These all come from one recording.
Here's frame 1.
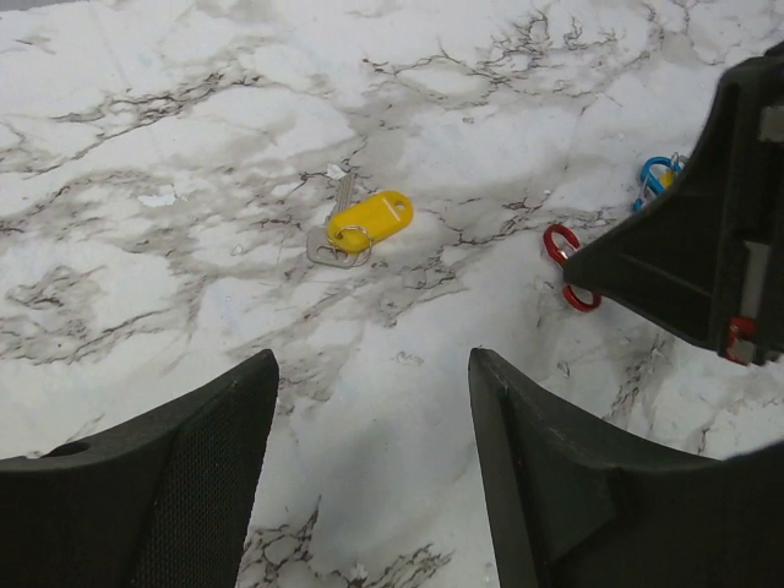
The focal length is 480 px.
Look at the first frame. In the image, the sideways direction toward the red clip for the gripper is right.
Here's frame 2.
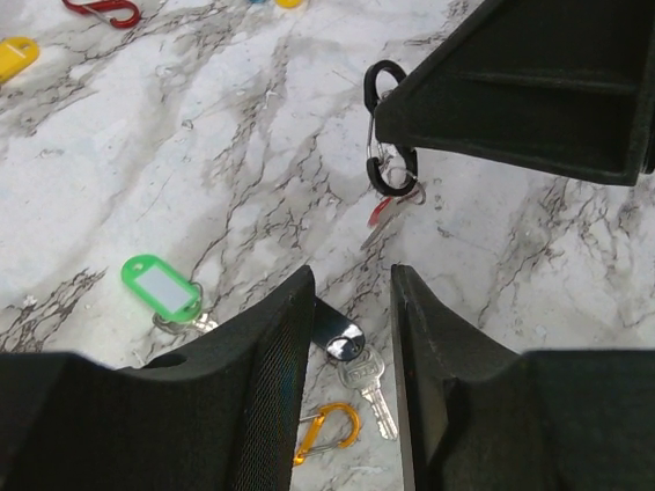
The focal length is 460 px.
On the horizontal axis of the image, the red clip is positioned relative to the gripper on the left.
